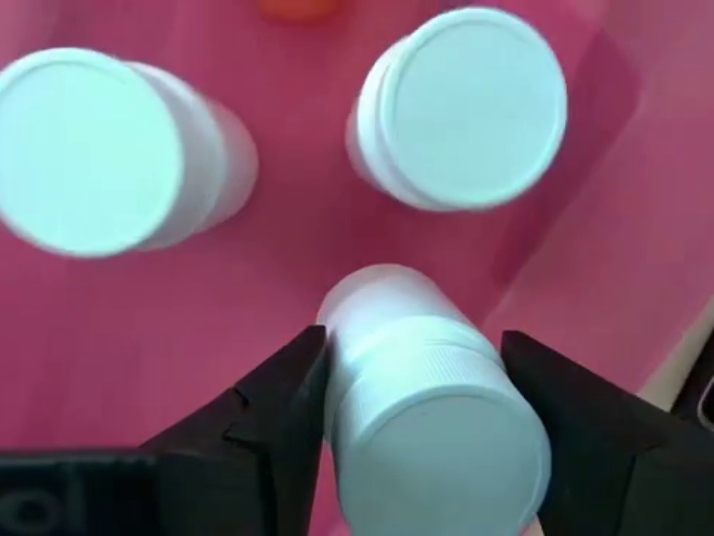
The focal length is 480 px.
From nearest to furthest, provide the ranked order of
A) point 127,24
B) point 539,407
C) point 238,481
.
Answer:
1. point 238,481
2. point 539,407
3. point 127,24

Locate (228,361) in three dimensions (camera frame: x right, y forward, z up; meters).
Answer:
(-0.045, 0.169, -0.032)

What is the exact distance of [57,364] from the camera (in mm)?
165

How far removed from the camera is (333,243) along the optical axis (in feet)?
0.536

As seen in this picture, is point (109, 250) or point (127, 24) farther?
point (127, 24)

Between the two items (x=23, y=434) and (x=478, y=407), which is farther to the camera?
(x=23, y=434)

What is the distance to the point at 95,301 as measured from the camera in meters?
0.162

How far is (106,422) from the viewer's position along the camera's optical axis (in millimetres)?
170

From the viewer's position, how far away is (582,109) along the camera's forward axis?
0.159 metres

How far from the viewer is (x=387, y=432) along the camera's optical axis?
0.070 metres

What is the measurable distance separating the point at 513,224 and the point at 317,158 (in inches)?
2.78

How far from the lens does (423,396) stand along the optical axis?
0.070 metres

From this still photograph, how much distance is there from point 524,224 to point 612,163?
0.117 feet

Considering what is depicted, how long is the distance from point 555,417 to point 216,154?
0.277 ft

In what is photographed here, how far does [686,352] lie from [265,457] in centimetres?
18.0

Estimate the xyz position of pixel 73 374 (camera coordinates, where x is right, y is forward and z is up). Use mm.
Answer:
(-96, 166, -36)

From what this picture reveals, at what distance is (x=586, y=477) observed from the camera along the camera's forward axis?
71 mm

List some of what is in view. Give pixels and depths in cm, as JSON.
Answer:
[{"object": "white-capped pill bottle", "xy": [436, 410], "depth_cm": 7.0}]
